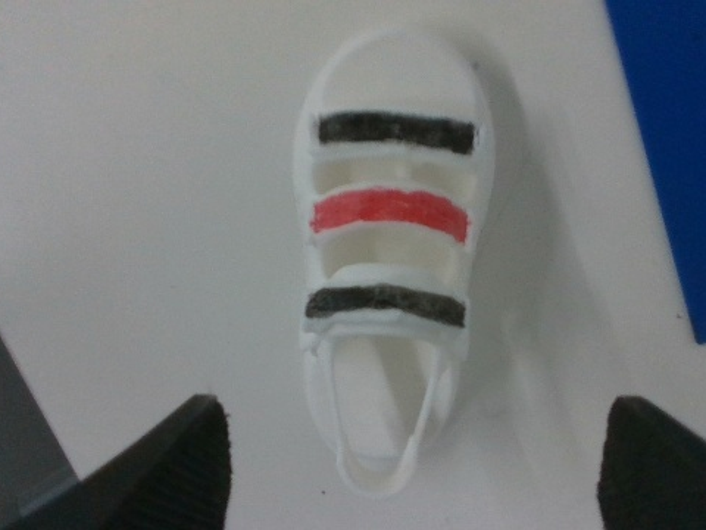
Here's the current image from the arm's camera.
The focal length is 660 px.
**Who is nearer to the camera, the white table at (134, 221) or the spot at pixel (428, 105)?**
The nearer one is the spot at pixel (428, 105).

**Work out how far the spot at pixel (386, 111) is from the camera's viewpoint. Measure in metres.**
Maybe 0.153 metres.

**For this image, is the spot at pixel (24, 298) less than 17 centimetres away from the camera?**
No

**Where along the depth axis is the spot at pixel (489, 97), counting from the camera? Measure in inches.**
I'd say 7.7 inches.

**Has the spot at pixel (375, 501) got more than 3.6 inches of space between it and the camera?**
Yes

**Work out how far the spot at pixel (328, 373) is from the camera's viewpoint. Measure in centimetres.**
It's 15.6 centimetres away.

